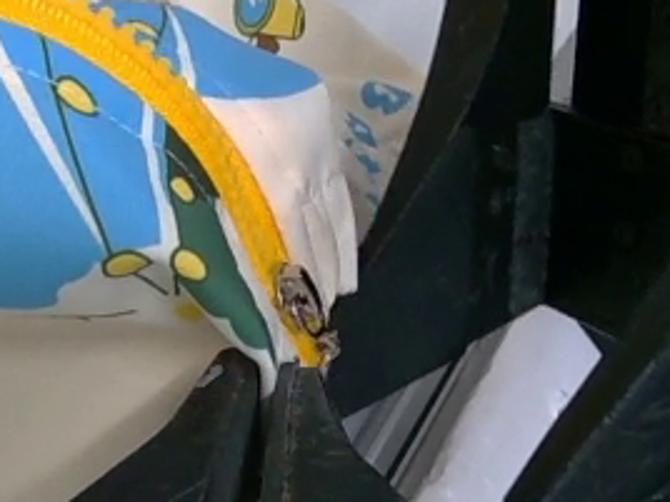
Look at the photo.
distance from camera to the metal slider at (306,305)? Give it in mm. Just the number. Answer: 161
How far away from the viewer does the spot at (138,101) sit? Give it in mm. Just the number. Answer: 142
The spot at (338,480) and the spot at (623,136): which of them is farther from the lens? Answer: spot at (623,136)
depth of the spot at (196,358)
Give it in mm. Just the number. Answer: 156
